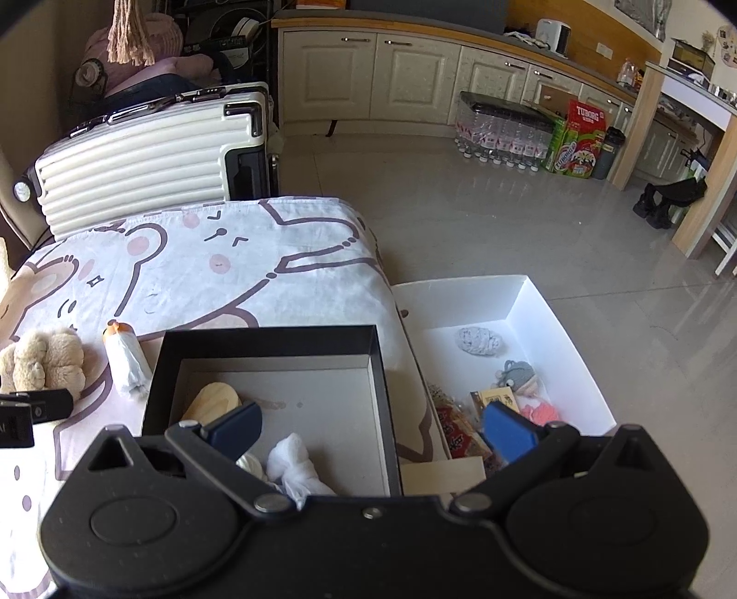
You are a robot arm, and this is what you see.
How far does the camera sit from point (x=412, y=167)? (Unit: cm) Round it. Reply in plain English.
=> Point (x=412, y=167) has a depth from the camera of 110 centimeters.
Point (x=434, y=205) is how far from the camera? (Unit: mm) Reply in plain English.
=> The estimated depth of point (x=434, y=205) from the camera is 937 millimeters.
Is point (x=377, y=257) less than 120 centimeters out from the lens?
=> Yes
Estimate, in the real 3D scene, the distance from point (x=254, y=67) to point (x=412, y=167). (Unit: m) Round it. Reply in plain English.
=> The 3D distance between point (x=254, y=67) and point (x=412, y=167) comes to 0.71 meters.
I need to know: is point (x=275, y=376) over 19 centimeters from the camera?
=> Yes
